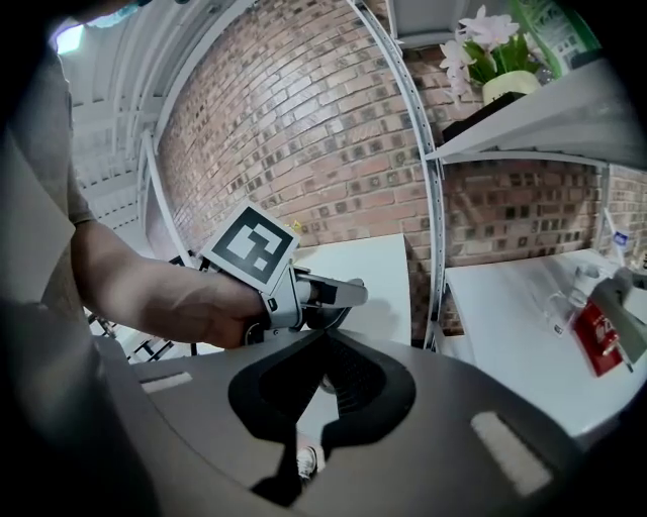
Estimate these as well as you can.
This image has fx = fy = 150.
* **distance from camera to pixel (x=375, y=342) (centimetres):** 8.3
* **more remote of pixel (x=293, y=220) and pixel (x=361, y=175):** pixel (x=293, y=220)
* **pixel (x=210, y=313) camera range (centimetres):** 10.0
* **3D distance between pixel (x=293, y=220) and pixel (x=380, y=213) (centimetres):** 40.1
